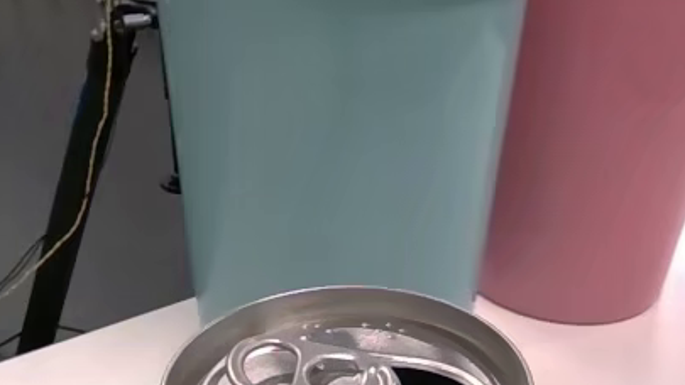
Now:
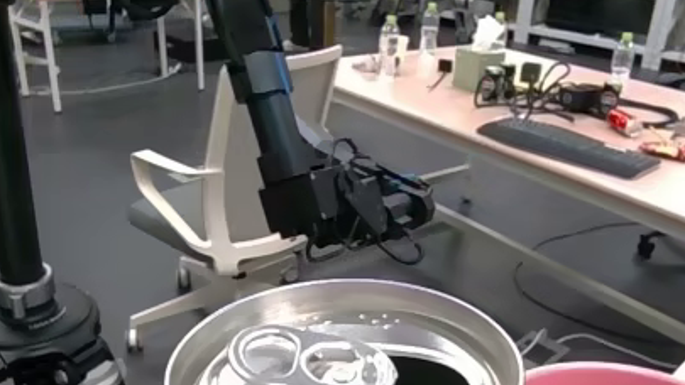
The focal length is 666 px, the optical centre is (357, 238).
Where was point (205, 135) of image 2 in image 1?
hidden
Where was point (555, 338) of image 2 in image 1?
hidden
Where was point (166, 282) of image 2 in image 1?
hidden
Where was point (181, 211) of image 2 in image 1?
hidden
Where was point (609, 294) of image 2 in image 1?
out of view
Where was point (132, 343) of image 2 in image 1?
hidden
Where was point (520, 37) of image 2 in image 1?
out of view
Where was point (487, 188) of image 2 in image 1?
hidden
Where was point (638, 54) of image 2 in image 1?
out of view
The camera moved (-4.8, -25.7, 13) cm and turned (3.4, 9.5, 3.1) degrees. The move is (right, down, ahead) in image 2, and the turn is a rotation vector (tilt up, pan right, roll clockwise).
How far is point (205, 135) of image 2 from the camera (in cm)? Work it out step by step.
Same point in image 1: hidden, so can't triangulate
Depth ≈ 399.9 cm
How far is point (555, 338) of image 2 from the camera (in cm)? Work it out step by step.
Same point in image 1: hidden, so can't triangulate
Depth ≈ 221.8 cm
